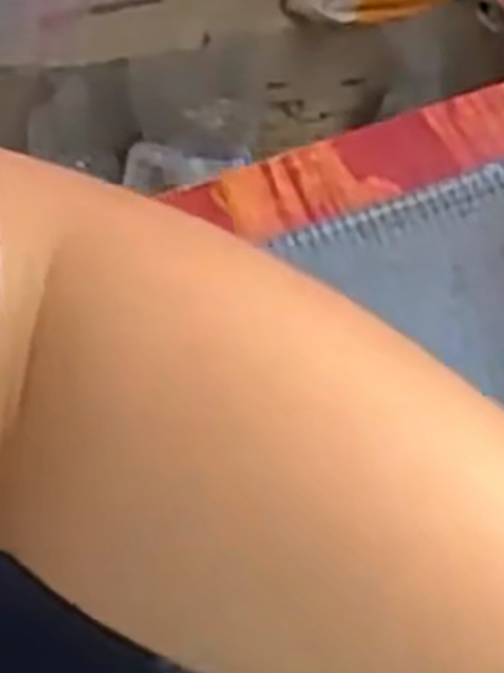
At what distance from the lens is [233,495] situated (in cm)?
26.4

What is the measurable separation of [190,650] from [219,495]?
0.04m

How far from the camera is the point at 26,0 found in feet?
3.78

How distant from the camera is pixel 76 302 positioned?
0.26 m

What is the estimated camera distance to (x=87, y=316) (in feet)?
0.86

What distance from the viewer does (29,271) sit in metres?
0.27

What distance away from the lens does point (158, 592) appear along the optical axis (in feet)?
0.93

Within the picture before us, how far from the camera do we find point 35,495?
28.7 centimetres

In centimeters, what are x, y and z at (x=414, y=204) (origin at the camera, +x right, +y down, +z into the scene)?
(5.2, -4.2, 39.8)

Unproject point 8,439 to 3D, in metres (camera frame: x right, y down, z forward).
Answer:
(-0.052, 0.022, 0.282)

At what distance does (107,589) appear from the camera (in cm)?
28.9

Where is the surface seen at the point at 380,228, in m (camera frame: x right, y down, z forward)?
(0.041, -0.035, 0.398)

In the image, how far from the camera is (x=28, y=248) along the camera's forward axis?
267mm
